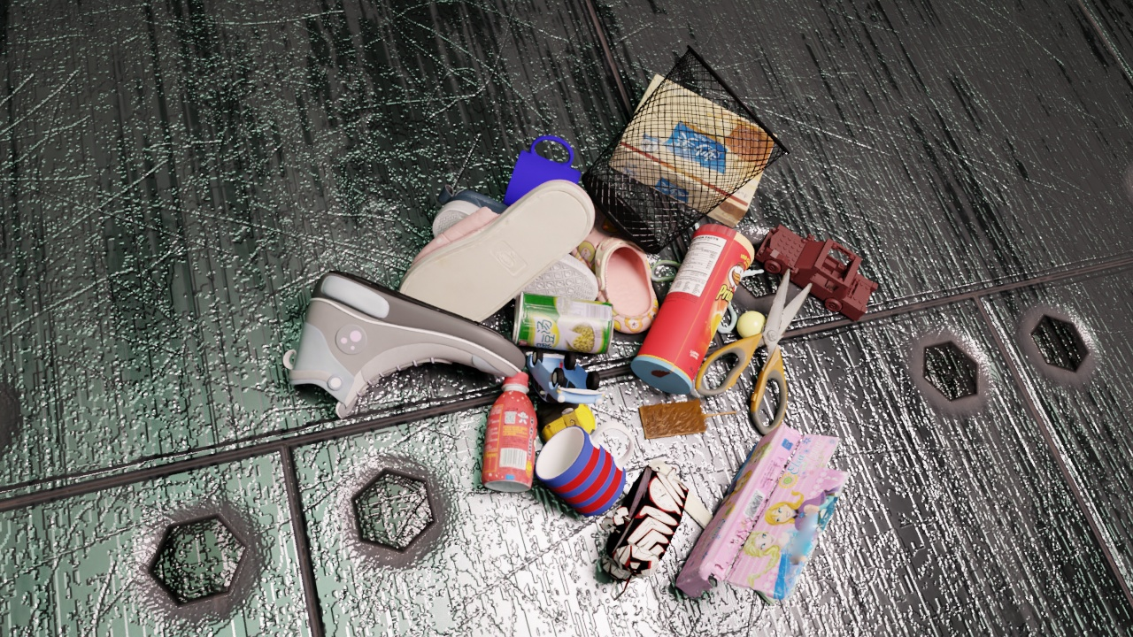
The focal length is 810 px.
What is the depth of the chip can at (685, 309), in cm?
104.8
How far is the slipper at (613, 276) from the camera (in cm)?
106.9
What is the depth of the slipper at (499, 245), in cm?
96.8
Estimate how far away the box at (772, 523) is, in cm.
92.3
